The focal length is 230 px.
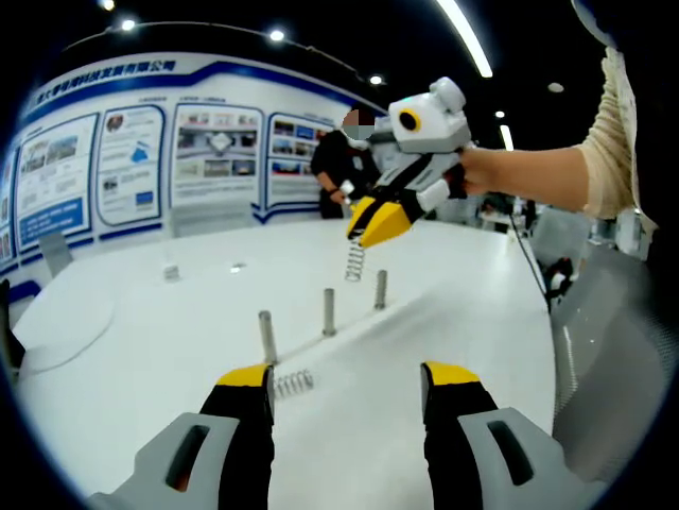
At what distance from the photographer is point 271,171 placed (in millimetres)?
2164

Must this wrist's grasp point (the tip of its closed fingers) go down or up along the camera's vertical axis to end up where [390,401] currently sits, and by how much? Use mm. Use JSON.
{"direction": "down", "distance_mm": 62}

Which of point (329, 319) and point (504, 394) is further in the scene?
point (329, 319)

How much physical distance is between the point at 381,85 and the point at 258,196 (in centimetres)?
285.1

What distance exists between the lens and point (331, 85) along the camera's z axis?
2326mm

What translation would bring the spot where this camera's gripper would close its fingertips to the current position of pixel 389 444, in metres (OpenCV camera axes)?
(0.030, 0.074, 0.004)

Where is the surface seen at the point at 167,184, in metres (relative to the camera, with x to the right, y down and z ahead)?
(-1.548, -0.667, 1.442)

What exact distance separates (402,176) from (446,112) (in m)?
0.087

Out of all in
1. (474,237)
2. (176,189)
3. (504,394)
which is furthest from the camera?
(176,189)

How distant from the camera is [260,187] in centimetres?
213.6

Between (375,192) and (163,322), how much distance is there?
0.327 m

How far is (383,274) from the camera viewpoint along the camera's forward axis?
0.308 m

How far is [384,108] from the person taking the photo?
3.116 meters

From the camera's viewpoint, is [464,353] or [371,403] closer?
[371,403]

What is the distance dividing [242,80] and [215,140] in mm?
740

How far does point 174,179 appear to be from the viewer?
147.9 cm

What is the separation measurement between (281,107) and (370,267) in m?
2.368

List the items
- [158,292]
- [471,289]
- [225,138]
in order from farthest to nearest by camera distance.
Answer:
1. [225,138]
2. [471,289]
3. [158,292]

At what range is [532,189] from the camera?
0.197m

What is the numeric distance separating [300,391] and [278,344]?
0.074m

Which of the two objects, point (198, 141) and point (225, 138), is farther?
point (225, 138)

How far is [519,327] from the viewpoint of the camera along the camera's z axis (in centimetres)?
25.1

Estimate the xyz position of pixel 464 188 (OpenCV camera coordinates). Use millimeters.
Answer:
(152, -91, 245)

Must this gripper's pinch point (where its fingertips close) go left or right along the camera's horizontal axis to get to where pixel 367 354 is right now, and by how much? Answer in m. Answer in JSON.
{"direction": "right", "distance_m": 0.022}

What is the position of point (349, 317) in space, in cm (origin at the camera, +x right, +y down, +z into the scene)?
(0.8, 7.7, 30.0)

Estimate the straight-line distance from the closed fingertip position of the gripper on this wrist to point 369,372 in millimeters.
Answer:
100

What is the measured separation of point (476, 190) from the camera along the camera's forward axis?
24.4cm
